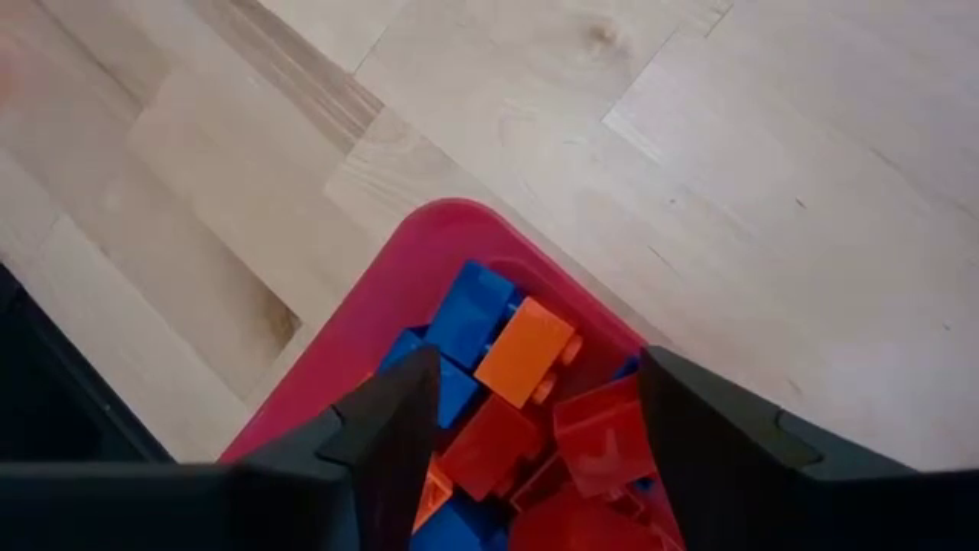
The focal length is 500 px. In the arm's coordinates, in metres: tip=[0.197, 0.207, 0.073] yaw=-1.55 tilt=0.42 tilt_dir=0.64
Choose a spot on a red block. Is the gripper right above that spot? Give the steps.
Red block: at (497, 441)
Spot straight below the gripper: (563, 336)
Gap right in the picture: about -0.021 m
Gap up in the picture: about -0.035 m
Picture right, in the arm's axes = (cos(yaw), sin(yaw)) = (cos(-1.55), sin(-1.55)) = (0.021, -1.000)
Picture up, in the arm's axes = (-sin(yaw), cos(yaw)) = (1.000, 0.021)
Move = gap right * picture right + gap up * picture up = -0.021 * (0.021, -1.000) + (-0.035) * (1.000, 0.021) = (-0.035, 0.020) m
Target = tip + move = (0.197, 0.207) + (-0.035, 0.020) = (0.162, 0.227) m
Length of the move = sqrt((-0.035)^2 + 0.020^2) = 0.040 m
Lined up (within 0.02 m)? 0.040 >= 0.02, so no
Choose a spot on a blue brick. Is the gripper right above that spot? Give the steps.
Blue brick: at (481, 300)
Spot straight below the gripper: (563, 336)
Gap right in the picture: about -0.026 m
Gap up in the picture: about 0.011 m
Picture right, in the arm's axes = (cos(yaw), sin(yaw)) = (cos(-1.55), sin(-1.55)) = (0.021, -1.000)
Picture up, in the arm's axes = (-sin(yaw), cos(yaw)) = (1.000, 0.021)
Move = gap right * picture right + gap up * picture up = -0.026 * (0.021, -1.000) + 0.011 * (1.000, 0.021) = (0.010, 0.026) m
Target = tip + move = (0.197, 0.207) + (0.010, 0.026) = (0.207, 0.233) m
Length of the move = sqrt(0.010^2 + 0.026^2) = 0.028 m
Lined up (within 0.02 m)? 0.028 >= 0.02, so no
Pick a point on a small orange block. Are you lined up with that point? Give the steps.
Small orange block: at (528, 346)
Spot straight below the gripper: (563, 336)
Gap right in the picture: about -0.011 m
Gap up in the picture: about -0.004 m
Picture right, in the arm's axes = (cos(yaw), sin(yaw)) = (cos(-1.55), sin(-1.55)) = (0.021, -1.000)
Picture up, in the arm's axes = (-sin(yaw), cos(yaw)) = (1.000, 0.021)
Move = gap right * picture right + gap up * picture up = -0.011 * (0.021, -1.000) + (-0.004) * (1.000, 0.021) = (-0.004, 0.011) m
Target = tip + move = (0.197, 0.207) + (-0.004, 0.011) = (0.193, 0.218) m
Length of the move = sqrt((-0.004)^2 + 0.011^2) = 0.012 m
Lined up (within 0.02 m)? 0.012 < 0.02, so yes
